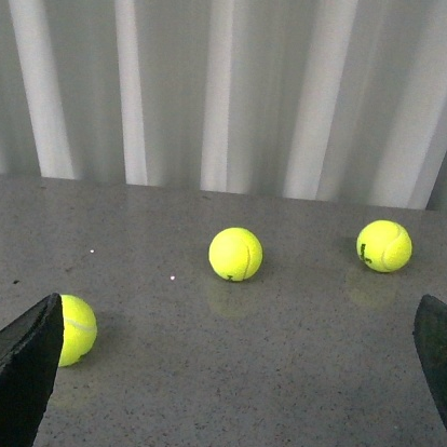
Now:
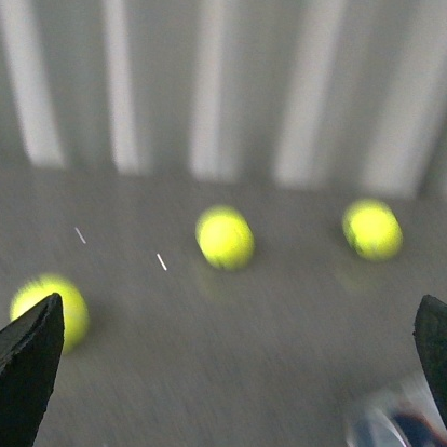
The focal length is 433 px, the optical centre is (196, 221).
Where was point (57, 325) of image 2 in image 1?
on the gripper
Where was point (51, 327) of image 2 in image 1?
on the gripper
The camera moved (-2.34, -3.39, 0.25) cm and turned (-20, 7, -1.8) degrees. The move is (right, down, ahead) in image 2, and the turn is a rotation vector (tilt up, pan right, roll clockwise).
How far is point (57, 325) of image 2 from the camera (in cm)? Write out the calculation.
In image 1: it moves with the camera, so can't triangulate
Estimated depth ≈ 9.7 cm
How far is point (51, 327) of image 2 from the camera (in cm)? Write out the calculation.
In image 1: it moves with the camera, so can't triangulate
Estimated depth ≈ 9.3 cm
